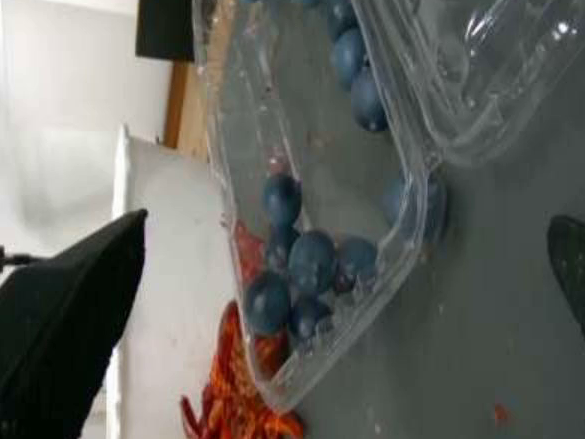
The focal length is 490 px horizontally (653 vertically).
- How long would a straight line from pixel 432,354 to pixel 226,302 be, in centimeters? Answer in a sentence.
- Pixel 432,354 and pixel 226,302 are 23.4 centimetres apart.
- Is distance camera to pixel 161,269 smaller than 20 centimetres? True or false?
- False
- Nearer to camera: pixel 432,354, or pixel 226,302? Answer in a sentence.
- Of the two, pixel 432,354 and pixel 226,302, the one nearest the camera is pixel 432,354.
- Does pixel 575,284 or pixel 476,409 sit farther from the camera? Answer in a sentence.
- Between pixel 575,284 and pixel 476,409, the one lying at greater depth is pixel 476,409.
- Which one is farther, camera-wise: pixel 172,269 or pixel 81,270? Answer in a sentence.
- Between pixel 172,269 and pixel 81,270, the more distant from the lens is pixel 172,269.
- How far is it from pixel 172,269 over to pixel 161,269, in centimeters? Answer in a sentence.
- The actual distance between pixel 172,269 and pixel 161,269 is close to 0.8 centimetres.
